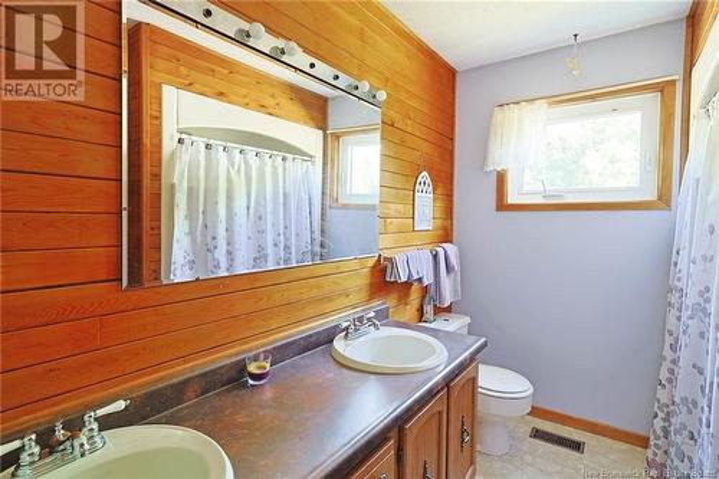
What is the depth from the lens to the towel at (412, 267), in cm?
208.8
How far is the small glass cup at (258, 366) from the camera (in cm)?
122.2
